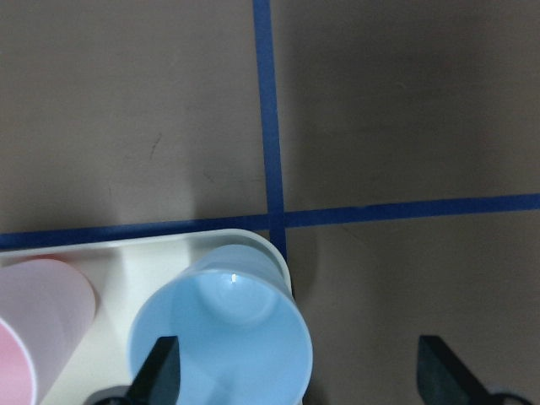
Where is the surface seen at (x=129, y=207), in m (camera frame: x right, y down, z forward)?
(-0.079, 0.003, 0.214)

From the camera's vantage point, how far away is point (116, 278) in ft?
0.717

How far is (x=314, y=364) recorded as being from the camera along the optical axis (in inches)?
9.03

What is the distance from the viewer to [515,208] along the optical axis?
0.712ft

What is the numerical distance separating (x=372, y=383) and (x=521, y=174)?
147mm

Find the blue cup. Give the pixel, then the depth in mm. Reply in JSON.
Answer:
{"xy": [221, 334], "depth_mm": 206}

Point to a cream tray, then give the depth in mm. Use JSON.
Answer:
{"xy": [126, 256], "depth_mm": 217}

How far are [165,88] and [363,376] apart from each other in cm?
19.8

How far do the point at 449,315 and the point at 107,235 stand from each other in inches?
7.87

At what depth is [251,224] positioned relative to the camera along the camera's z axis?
21.6 cm

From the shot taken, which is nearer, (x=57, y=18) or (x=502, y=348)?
(x=57, y=18)

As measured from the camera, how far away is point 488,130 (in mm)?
210

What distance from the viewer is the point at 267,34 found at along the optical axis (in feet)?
0.658

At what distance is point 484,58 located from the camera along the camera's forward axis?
0.669 ft

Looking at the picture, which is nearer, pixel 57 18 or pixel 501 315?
pixel 57 18

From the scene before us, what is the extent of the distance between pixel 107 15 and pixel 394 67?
150 millimetres

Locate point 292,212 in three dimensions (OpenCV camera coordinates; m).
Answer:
(0.010, 0.006, 0.215)

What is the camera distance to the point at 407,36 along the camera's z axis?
202mm
